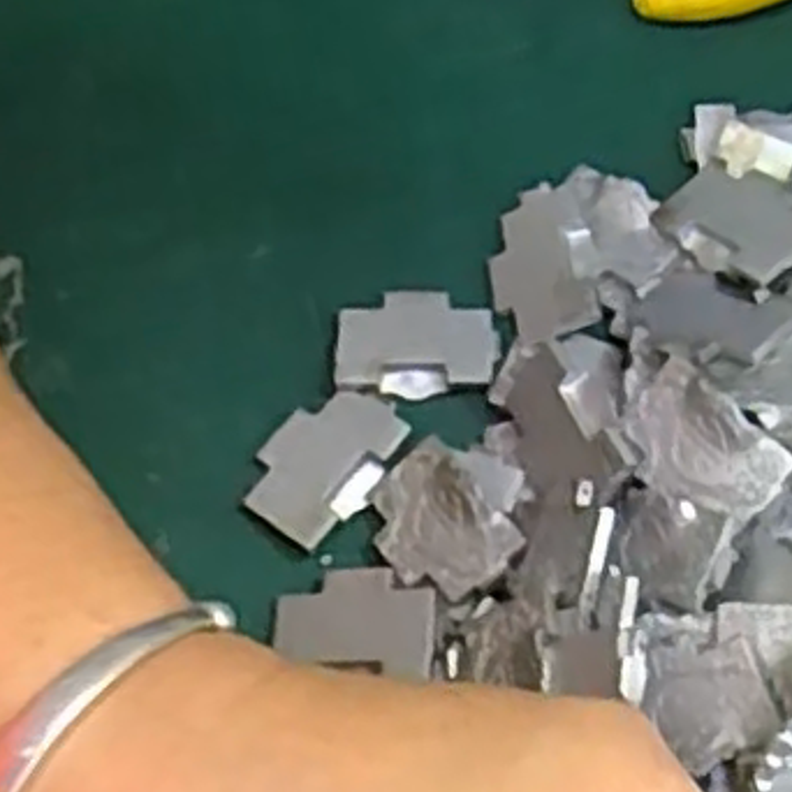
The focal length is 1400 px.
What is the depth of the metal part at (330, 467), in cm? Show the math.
Opposite edges: (374, 395), (273, 530)
Actual size ~ 3.6 cm
Apparent size = sqrt((374 - 273)**2 + (530 - 395)**2) = 169 px
Distance from the camera = focal length * actual size / apparent size = 1400 * 3.6 / 169 = 29.8 cm
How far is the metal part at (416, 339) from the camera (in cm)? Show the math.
Opposite edges: (333, 347), (499, 347)
Actual size ~ 3.7 cm
Apparent size = 499 - 333 = 166 px
Distance from the camera = focal length * actual size / apparent size = 1400 * 3.7 / 166 = 31.2 cm
